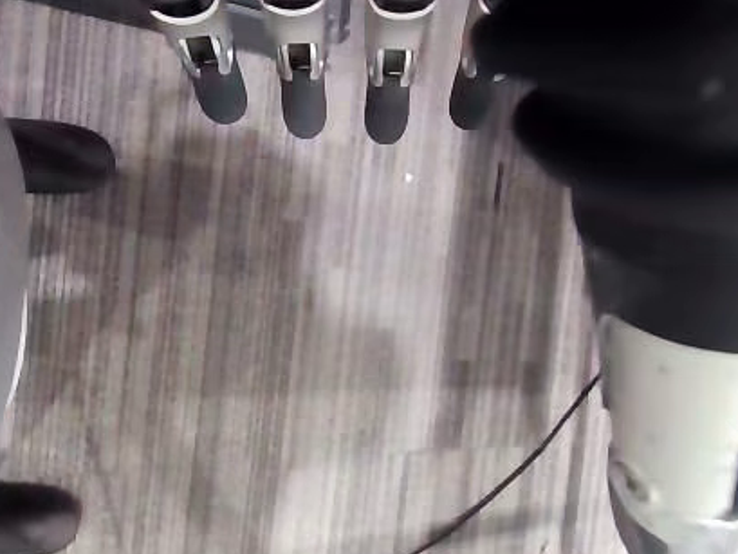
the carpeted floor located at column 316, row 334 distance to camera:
59.7 cm.
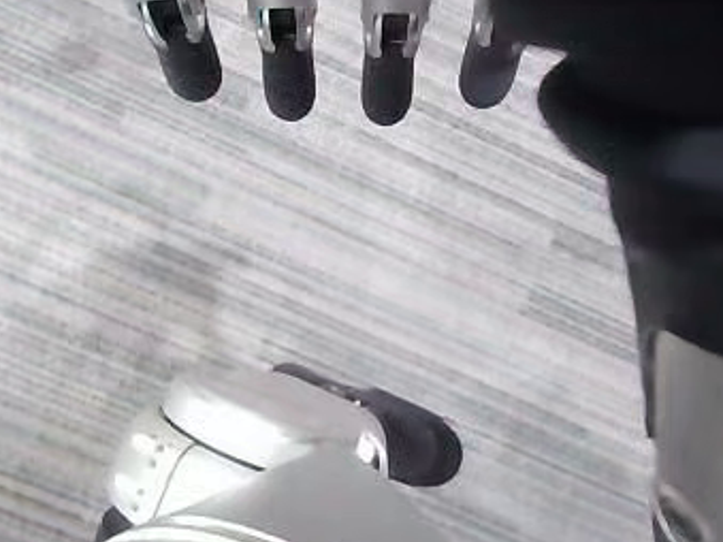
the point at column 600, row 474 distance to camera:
56.2 cm.
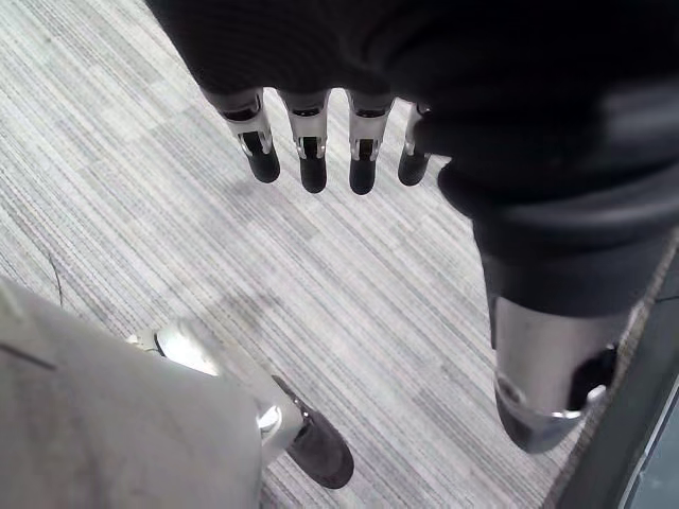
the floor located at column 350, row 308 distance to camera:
52.5 cm.
